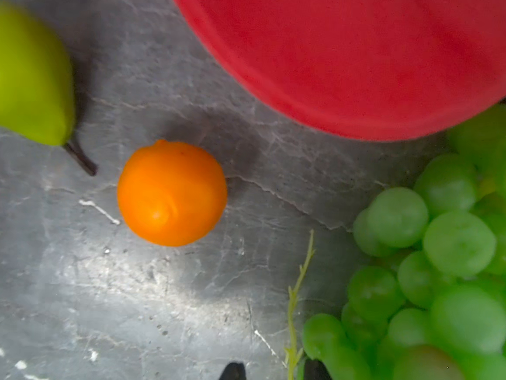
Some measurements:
To bring the fruit bowl seen at (377, 42) to the orange seen at (170, 186), is the motion to the right or to the left in the image? Return JSON. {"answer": "left"}
Up or down in the image: which way must the orange seen at (170, 186) move to reach the fruit bowl seen at (377, 42)? Return JSON. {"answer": "up"}
With an aperture of 70 millimeters, is the gripper too narrow for the orange seen at (170, 186)? Return JSON. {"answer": false}
